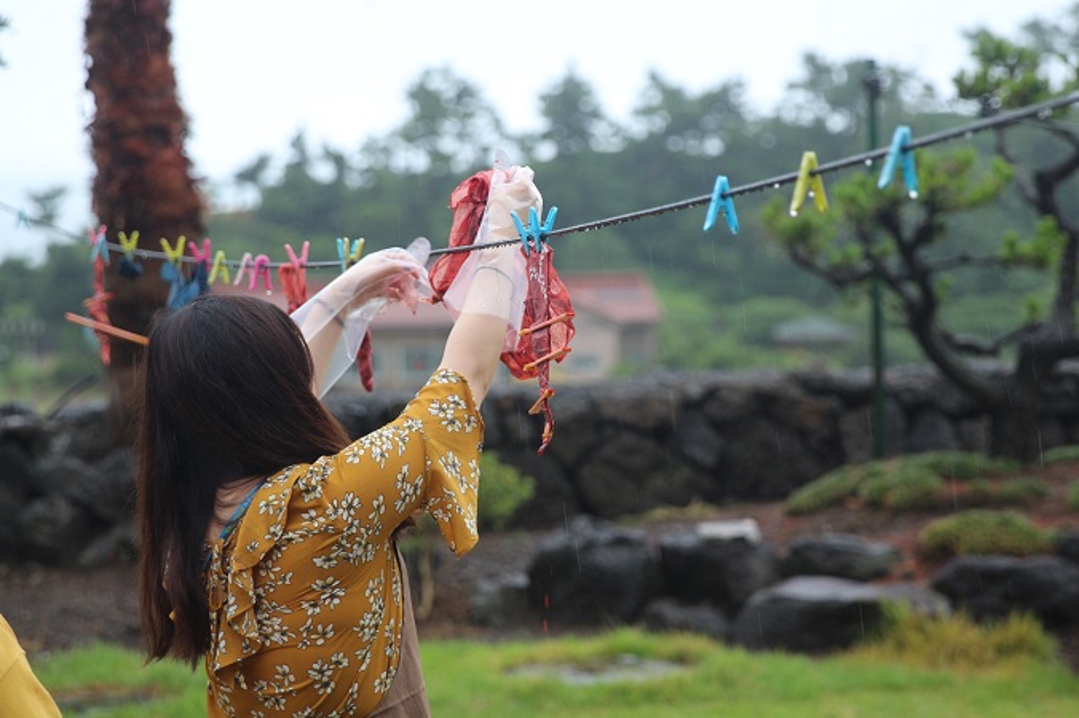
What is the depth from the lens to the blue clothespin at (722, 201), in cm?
196.3
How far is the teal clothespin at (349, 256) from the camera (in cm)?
277.3
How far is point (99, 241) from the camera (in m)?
3.455
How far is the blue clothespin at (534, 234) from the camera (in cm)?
204.3
